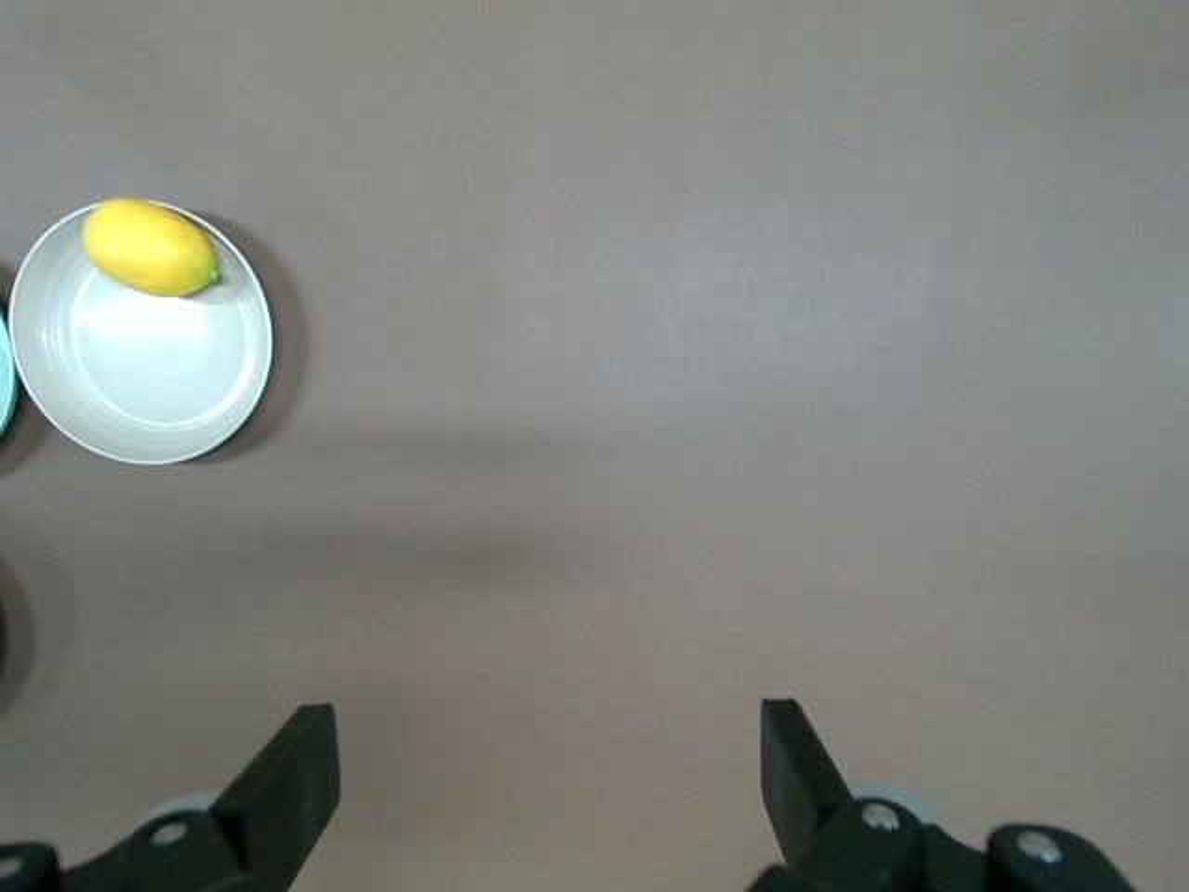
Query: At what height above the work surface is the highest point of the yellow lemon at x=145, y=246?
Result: 2.7 in
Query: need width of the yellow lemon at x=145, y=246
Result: 2.4 in
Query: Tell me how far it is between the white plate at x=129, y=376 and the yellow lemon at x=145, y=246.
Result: 4.7 in
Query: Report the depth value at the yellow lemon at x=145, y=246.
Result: 19.3 in
